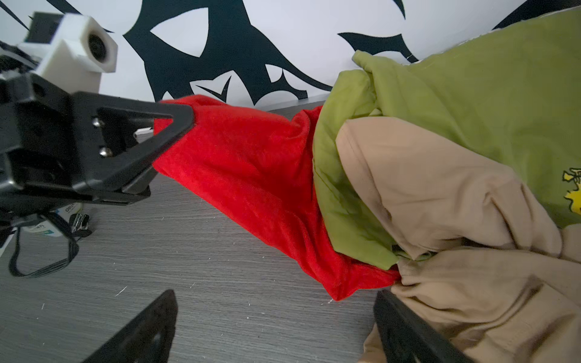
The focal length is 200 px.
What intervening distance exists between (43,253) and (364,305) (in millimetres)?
650

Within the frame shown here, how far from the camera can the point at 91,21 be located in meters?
0.167

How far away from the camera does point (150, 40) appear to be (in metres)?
0.365

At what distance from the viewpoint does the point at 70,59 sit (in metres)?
0.160

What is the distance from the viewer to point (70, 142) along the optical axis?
140 millimetres

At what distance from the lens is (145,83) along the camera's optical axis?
1.441 ft

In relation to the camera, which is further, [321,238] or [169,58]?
[169,58]

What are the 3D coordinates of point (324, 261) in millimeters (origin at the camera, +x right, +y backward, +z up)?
(51, -220, -80)

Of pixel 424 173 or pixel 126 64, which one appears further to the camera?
pixel 126 64

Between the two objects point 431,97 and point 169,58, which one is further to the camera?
point 169,58

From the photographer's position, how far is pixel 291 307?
0.825 ft

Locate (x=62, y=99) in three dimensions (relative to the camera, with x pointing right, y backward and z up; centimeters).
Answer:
(-14.5, -13.7, 5.3)

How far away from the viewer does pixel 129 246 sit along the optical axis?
0.377 metres

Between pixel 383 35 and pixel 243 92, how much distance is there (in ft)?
0.881

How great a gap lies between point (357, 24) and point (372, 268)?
1.076ft

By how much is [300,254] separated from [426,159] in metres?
0.148

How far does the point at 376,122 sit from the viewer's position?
7.68 inches

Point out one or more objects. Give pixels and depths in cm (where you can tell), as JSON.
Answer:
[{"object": "green cloth", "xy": [471, 94], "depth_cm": 23.7}, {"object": "red cloth", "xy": [251, 176]}]
